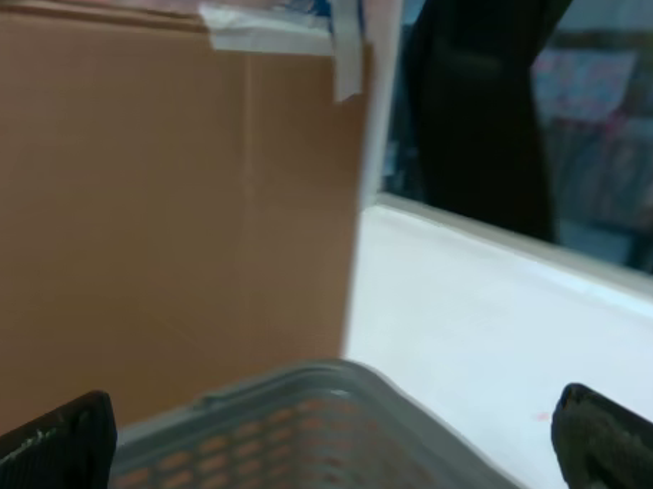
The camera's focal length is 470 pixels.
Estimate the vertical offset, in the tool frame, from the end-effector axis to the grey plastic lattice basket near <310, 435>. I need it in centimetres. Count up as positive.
-32.7
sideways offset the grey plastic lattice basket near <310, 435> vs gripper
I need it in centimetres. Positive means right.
-2.6
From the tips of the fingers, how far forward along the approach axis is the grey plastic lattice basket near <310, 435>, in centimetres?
28.3
